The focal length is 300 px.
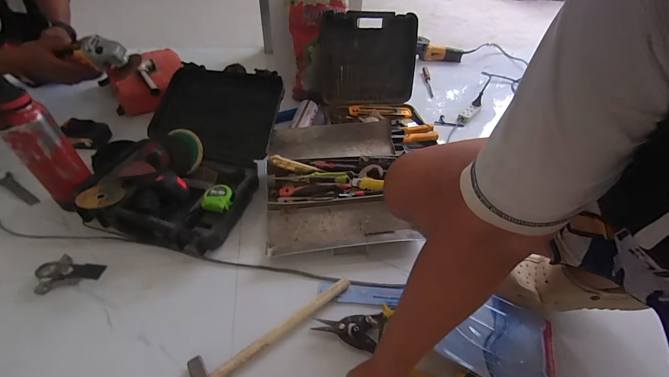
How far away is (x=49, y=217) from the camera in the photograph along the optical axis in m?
0.707

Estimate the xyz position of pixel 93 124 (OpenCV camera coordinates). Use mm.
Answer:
(-719, -192, 900)

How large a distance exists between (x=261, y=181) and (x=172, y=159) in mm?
240

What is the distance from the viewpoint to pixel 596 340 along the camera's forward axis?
62.5cm

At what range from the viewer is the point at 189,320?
1.871 ft

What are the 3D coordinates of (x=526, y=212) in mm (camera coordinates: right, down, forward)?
(168, 21, 265)

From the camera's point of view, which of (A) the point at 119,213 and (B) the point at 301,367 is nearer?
(B) the point at 301,367

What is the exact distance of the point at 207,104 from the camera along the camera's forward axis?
0.882 meters

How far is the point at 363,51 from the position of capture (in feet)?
3.317

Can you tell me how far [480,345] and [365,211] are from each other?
0.359m

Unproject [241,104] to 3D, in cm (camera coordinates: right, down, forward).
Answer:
(-27.3, -24.4, 88.1)

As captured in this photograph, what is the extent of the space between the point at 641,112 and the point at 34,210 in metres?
1.059

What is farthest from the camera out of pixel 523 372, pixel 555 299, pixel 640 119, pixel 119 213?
pixel 119 213

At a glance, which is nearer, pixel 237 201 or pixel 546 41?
pixel 546 41

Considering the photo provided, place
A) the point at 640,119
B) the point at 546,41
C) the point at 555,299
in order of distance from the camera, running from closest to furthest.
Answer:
the point at 640,119 → the point at 546,41 → the point at 555,299

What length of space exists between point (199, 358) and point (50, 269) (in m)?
0.371

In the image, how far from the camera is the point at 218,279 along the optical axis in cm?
63.0

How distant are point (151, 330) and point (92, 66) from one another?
72.1 centimetres

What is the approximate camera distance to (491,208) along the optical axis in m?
0.285

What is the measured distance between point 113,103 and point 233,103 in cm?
71.8

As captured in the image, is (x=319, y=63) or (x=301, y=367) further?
(x=319, y=63)

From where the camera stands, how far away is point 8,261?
633mm

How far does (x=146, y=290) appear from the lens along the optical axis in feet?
1.950
